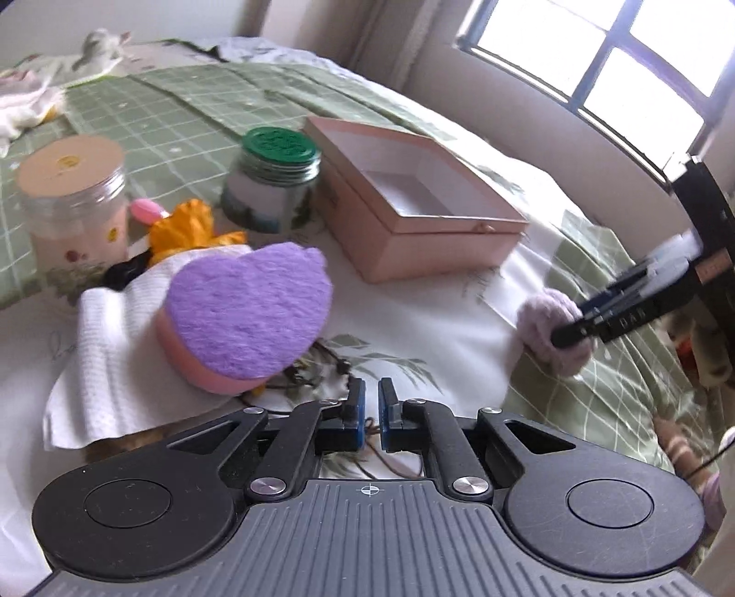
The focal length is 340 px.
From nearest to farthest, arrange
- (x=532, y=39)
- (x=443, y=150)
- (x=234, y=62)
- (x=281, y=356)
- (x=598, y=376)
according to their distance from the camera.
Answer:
(x=281, y=356) → (x=598, y=376) → (x=443, y=150) → (x=234, y=62) → (x=532, y=39)

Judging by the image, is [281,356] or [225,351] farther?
[281,356]

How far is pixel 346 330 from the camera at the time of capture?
24.7 centimetres

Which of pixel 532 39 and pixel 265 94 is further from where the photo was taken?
pixel 532 39

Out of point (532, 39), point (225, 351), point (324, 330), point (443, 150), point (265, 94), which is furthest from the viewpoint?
point (532, 39)

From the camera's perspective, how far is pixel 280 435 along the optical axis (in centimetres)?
7.9

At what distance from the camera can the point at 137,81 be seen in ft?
1.465

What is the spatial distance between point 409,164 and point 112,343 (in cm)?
44.1

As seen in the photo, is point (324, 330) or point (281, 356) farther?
point (324, 330)

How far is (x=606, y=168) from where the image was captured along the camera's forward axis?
1335mm

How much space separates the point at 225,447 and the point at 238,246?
0.568ft

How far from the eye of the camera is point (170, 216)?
0.642 feet

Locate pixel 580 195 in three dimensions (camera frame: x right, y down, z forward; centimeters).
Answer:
(109.6, -56.4, 148.0)

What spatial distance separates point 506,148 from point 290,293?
178.4 centimetres

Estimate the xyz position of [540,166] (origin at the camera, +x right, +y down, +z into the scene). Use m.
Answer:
(0.896, -0.719, 1.537)

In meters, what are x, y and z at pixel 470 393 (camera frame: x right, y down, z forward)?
(0.076, 0.068, 0.248)

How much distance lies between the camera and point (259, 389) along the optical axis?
0.189m

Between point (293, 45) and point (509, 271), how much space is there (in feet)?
5.688

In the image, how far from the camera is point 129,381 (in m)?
0.130

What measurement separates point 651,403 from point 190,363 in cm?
51.7

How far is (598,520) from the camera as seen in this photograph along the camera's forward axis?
0.042m

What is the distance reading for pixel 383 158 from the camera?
0.440 m

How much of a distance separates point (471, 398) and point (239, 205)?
9.40 inches
